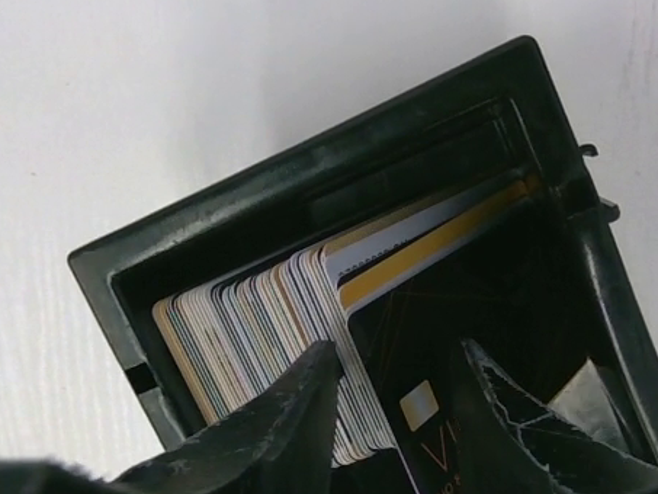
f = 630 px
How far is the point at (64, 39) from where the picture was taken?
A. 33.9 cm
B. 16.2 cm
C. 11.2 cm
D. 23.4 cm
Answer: D
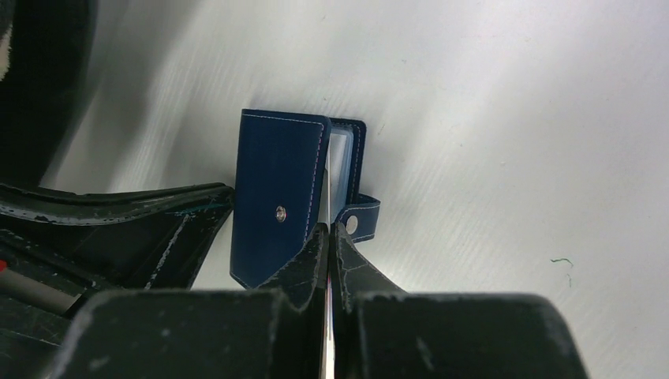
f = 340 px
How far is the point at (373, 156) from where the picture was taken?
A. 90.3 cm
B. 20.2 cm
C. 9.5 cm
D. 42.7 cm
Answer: B
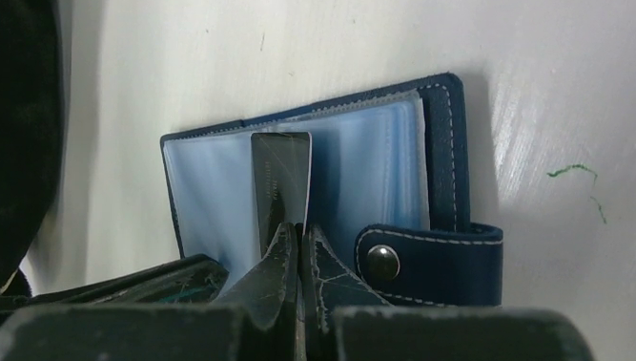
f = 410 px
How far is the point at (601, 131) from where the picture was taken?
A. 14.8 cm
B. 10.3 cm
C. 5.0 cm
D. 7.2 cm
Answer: B
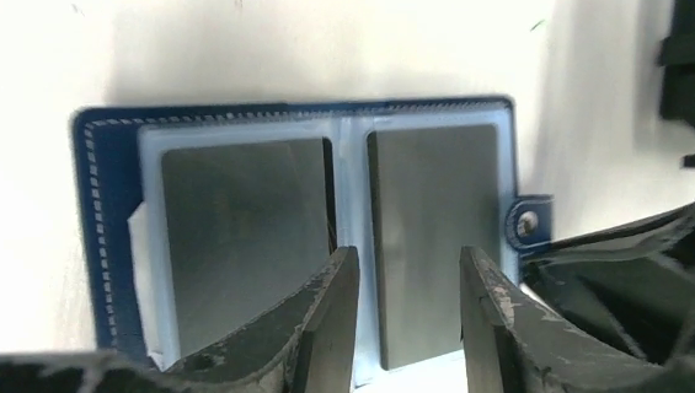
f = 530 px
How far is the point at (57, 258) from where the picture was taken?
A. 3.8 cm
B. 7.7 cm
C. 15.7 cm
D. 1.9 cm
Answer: C
